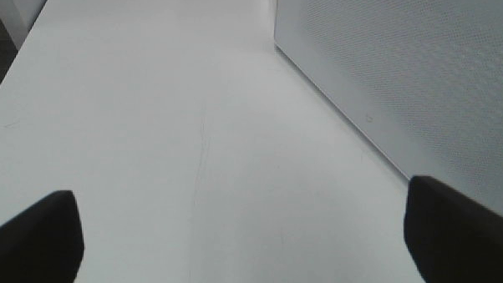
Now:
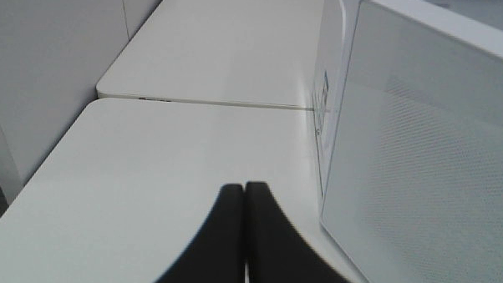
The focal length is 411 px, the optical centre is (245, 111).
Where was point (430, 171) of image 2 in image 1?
out of view
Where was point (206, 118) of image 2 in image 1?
out of view
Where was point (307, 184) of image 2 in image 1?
[266, 17]
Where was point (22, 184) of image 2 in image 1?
[27, 30]
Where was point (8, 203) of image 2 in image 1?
[17, 48]
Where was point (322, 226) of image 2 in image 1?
[276, 46]
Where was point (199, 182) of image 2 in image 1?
[176, 21]
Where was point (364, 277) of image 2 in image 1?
[306, 76]
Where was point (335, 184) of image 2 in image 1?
[283, 6]
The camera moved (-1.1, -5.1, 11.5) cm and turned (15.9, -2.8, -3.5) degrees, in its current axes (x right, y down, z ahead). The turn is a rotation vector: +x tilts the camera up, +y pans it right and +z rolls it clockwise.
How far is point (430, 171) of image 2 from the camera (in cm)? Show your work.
In image 1: out of view, so can't triangulate
Depth by eye ≈ 27.3 cm
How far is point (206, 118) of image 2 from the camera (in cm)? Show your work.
In image 1: out of view, so can't triangulate
Depth by eye ≈ 59.5 cm
